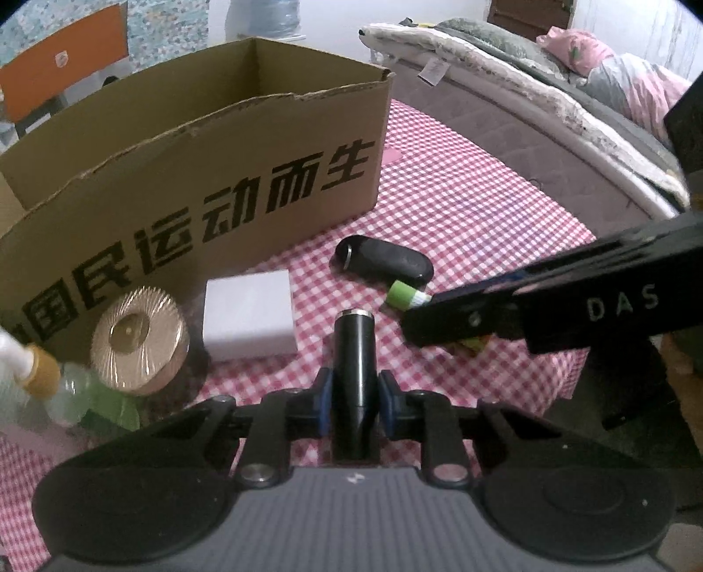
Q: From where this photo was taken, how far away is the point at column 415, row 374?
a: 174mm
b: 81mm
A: a
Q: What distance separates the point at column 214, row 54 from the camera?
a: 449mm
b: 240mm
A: b
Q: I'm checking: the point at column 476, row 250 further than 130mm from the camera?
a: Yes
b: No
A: a
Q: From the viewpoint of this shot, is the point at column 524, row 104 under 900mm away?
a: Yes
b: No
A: a
